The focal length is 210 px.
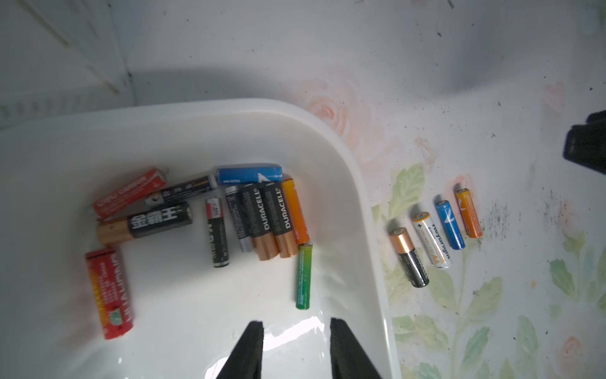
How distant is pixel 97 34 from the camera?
12.6 cm

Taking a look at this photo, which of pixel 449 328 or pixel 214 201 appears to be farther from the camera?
pixel 449 328

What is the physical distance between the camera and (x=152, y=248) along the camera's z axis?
5.13 inches

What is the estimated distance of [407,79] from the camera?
18.2 centimetres

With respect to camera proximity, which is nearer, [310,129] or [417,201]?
[310,129]

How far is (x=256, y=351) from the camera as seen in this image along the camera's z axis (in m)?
0.07

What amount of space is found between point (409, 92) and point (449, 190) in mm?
90

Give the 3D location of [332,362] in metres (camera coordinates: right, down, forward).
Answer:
(0.015, 0.063, 0.089)

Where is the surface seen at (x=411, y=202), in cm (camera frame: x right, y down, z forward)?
(9.9, 0.1, 18.3)

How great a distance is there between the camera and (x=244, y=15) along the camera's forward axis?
0.15m

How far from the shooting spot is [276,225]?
0.14 m

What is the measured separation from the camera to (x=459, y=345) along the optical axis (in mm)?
197

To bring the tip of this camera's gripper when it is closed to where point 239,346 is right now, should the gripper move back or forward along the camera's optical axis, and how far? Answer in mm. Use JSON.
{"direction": "back", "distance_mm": 21}

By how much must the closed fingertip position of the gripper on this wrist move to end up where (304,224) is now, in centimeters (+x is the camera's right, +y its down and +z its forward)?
(0.5, -3.5, 5.4)

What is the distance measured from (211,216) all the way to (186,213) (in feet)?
0.05

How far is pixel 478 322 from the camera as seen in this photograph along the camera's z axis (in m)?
0.20

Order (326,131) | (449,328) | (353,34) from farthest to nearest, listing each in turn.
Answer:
(449,328) > (353,34) > (326,131)

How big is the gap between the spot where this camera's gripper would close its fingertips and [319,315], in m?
0.07

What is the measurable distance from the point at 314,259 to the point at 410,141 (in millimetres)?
125

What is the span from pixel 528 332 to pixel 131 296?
14.25 inches

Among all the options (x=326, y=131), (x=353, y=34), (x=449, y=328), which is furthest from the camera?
(x=449, y=328)

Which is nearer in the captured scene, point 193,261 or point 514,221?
point 193,261

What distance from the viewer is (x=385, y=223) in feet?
0.58

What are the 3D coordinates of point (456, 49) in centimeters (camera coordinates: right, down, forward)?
(14.7, -13.1, 19.6)

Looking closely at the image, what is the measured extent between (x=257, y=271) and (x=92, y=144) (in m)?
0.11

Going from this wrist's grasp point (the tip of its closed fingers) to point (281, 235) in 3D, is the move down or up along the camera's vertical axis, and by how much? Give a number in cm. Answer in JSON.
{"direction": "up", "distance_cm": 2.9}

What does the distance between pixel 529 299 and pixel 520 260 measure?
4.1 centimetres
